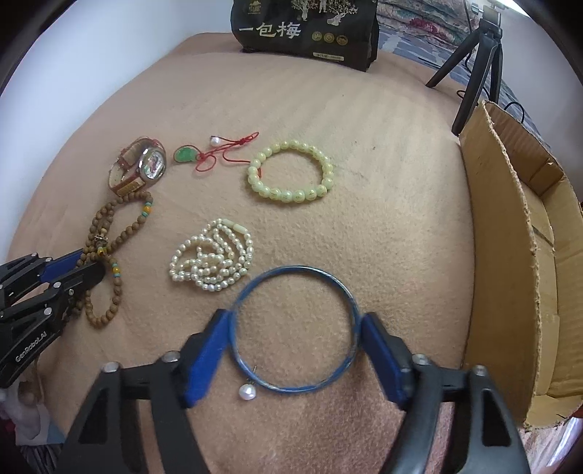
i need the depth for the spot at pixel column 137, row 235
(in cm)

Around 14 cm.

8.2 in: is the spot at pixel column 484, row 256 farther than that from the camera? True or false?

False.

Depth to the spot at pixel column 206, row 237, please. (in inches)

5 in from the camera.

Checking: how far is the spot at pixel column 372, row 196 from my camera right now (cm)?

Maybe 14 cm.

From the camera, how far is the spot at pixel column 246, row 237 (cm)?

13 cm.

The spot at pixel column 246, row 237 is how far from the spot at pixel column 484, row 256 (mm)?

Close to 157 mm.

